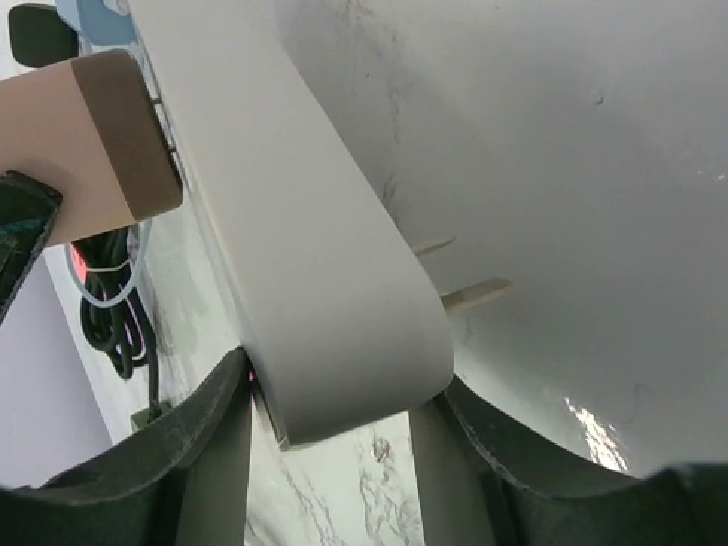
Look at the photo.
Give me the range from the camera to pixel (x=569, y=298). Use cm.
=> Pixel (x=569, y=298) sits about 12.4 centimetres away.
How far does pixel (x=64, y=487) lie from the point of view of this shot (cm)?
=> I'd say 6.4 centimetres.
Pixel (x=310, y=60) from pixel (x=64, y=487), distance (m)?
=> roughly 0.139 metres
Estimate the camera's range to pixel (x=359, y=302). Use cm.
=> Roughly 9.3 centimetres from the viewpoint.
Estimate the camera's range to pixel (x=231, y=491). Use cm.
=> The depth is 9.8 centimetres.
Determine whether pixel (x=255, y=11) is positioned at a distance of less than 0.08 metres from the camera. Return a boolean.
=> False
